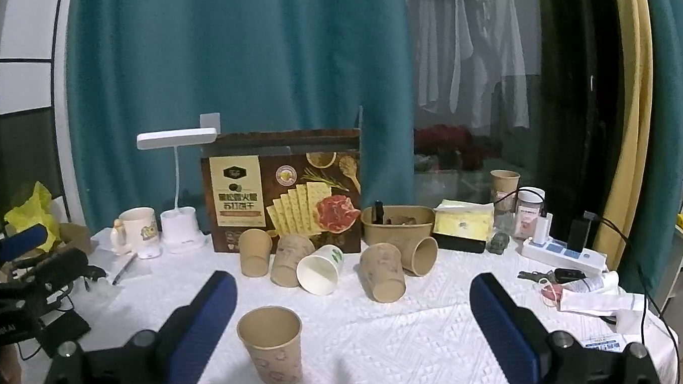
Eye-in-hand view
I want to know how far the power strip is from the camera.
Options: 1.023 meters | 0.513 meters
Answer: 0.513 meters
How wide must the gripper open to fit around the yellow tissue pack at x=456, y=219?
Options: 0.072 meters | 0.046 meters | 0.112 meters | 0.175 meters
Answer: 0.072 meters
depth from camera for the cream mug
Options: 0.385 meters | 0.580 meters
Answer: 0.580 meters
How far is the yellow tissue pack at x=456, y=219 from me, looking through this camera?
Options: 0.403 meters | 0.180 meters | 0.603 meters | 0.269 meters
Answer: 0.603 meters
